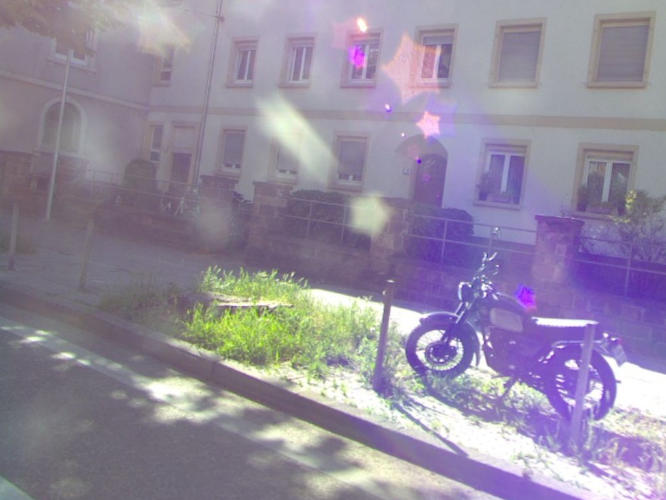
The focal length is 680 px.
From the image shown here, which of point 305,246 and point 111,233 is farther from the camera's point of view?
point 111,233

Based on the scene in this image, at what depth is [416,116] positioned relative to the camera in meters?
18.6

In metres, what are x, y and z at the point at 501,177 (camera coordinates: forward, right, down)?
(17.15, 4.39, -1.82)

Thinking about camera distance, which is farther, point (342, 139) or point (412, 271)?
point (342, 139)

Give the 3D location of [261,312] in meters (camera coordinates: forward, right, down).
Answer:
(7.24, -0.71, 0.62)

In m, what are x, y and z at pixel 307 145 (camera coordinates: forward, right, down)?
(21.51, -0.75, -3.16)

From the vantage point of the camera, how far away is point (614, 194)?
1451cm

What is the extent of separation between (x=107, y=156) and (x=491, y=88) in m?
15.6

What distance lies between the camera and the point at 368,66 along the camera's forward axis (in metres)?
20.4

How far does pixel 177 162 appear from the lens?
26.2 metres

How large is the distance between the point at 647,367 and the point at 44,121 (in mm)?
22576

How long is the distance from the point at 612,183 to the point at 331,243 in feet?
22.9

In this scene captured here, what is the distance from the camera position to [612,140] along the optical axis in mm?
14654

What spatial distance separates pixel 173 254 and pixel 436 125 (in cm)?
772

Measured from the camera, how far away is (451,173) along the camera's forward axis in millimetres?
17682

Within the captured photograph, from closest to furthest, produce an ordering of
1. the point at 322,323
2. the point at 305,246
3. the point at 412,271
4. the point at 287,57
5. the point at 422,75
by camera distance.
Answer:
the point at 322,323
the point at 412,271
the point at 305,246
the point at 422,75
the point at 287,57

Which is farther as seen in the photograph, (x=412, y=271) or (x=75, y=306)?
(x=412, y=271)

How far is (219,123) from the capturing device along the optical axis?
24520 mm

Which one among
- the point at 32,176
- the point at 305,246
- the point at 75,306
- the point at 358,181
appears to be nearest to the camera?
the point at 75,306

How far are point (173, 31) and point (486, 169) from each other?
15.0 metres

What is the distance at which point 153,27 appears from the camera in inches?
1069

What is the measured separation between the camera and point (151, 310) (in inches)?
300

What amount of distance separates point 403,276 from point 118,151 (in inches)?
732
